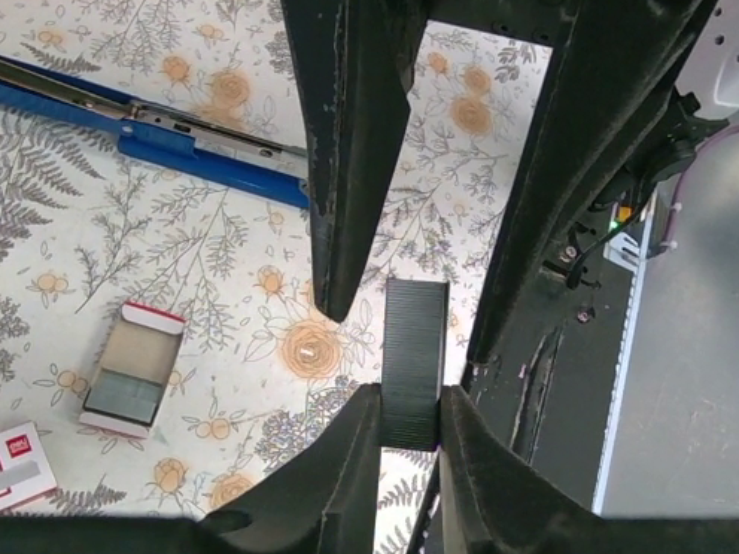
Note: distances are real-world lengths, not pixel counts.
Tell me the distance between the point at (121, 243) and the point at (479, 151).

That's roughly 11.6 inches.

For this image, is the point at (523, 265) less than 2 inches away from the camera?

no

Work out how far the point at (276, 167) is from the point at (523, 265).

Estimated: 14.0 inches.

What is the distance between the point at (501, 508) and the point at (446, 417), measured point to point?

About 1.6 inches apart.

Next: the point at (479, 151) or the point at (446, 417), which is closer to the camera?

The nearer one is the point at (446, 417).

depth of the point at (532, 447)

It's 17.9 inches away.

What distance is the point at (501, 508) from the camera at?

It's about 2.9 inches away.

